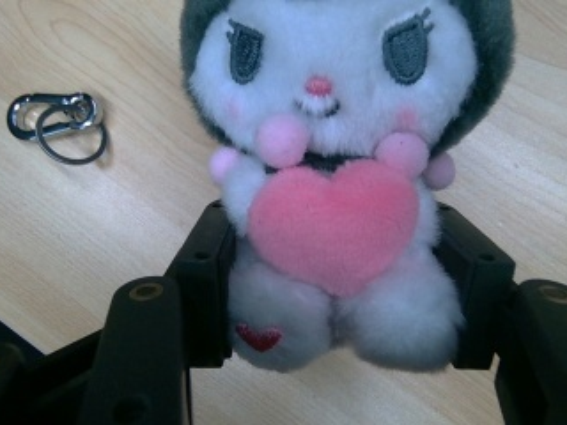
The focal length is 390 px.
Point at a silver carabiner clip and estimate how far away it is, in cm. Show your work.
Pixel: (78, 105)
Opposite edges: (9, 130), (103, 127)
Span in pixels = sqrt((103 - 9)**2 + (130 - 127)**2) = 94 px
True span ~ 4.4 cm
Depth = focal length * true span / span in pixels = 390 * 4.4 / 94 = 18.3 cm
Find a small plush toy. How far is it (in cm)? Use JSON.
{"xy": [341, 85], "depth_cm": 6.0}
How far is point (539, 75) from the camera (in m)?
0.176
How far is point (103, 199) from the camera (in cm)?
18.8
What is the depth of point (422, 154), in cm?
6.3
